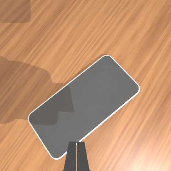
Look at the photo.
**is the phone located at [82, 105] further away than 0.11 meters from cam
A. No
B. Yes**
B

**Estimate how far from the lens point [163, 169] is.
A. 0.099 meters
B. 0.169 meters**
B

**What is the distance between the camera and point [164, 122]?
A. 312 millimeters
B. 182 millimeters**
B

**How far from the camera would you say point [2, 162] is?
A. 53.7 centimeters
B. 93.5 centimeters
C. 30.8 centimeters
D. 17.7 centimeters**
D

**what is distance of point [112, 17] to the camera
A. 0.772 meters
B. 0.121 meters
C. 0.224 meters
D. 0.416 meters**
C

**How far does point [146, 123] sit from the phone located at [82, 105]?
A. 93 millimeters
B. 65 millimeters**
A

